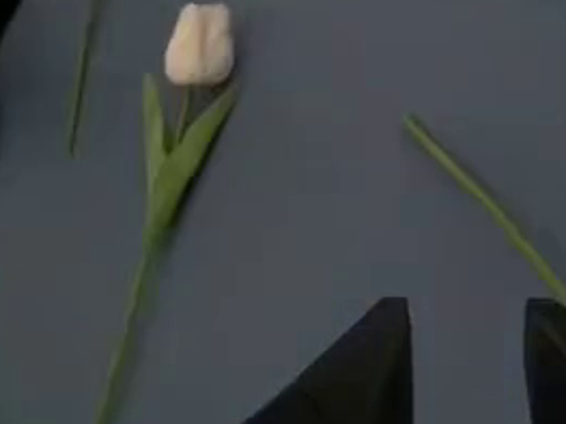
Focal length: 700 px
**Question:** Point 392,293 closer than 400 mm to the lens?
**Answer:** yes

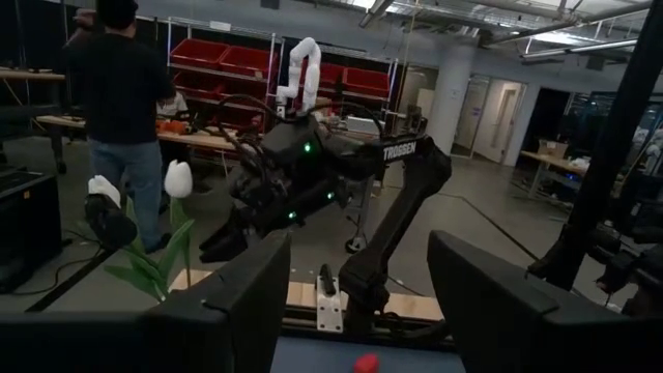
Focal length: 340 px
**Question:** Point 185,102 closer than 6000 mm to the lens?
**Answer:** yes

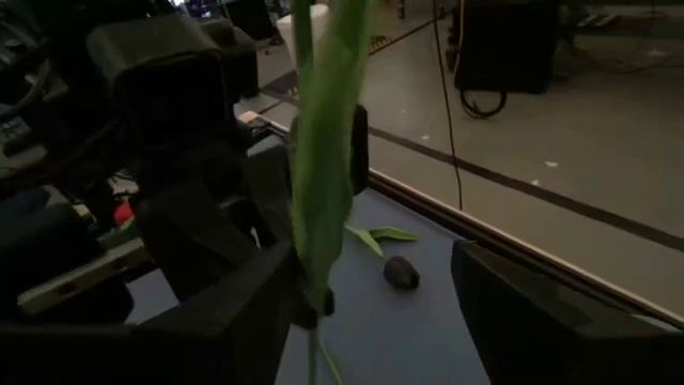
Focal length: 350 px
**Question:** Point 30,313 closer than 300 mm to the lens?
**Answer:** yes

